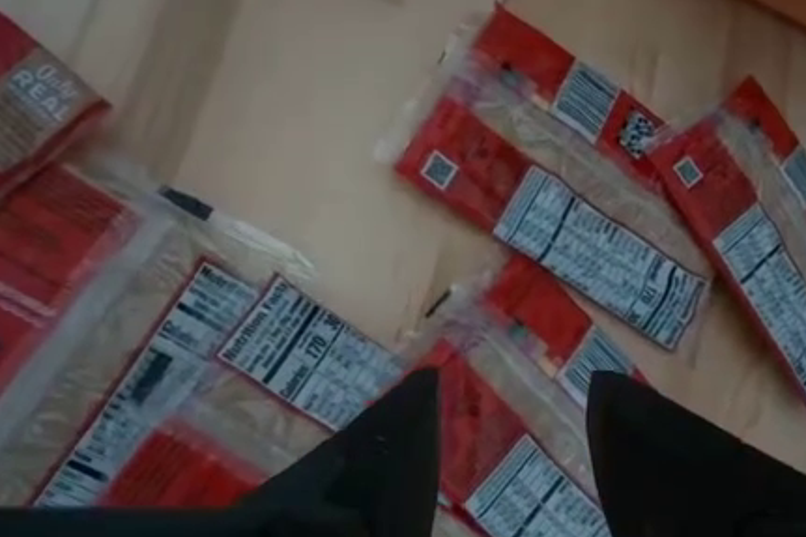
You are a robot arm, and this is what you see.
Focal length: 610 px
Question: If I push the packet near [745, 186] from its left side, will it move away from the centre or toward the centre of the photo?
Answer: away from the centre

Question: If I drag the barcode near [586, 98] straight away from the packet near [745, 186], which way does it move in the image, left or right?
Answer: left

